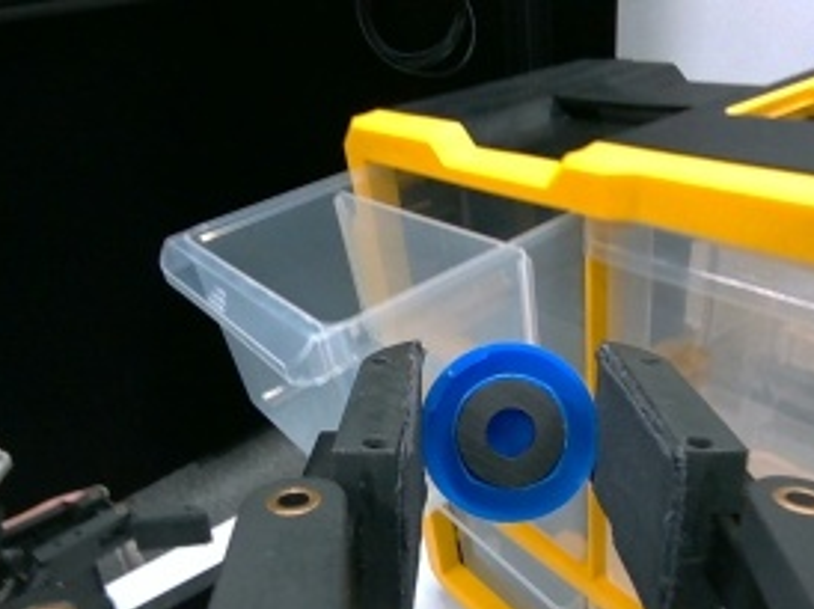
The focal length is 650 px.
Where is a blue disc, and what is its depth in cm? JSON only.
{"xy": [494, 363], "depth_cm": 9.6}
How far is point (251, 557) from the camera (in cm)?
6.0
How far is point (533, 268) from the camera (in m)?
0.20
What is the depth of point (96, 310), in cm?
117.9
